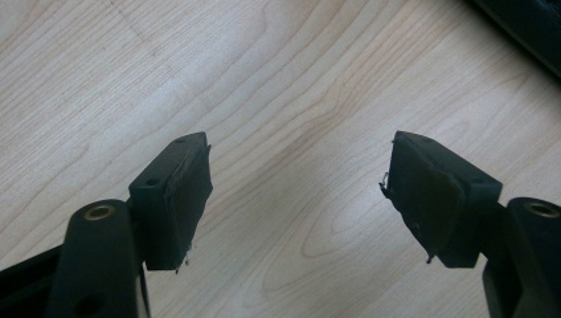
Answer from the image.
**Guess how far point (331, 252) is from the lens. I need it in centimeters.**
16.8 centimeters

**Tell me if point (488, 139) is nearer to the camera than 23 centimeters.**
yes

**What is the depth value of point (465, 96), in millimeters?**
174 millimeters

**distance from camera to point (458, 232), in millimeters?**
74 millimeters

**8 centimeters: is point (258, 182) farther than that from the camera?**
yes

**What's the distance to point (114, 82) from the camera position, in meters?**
0.172 meters

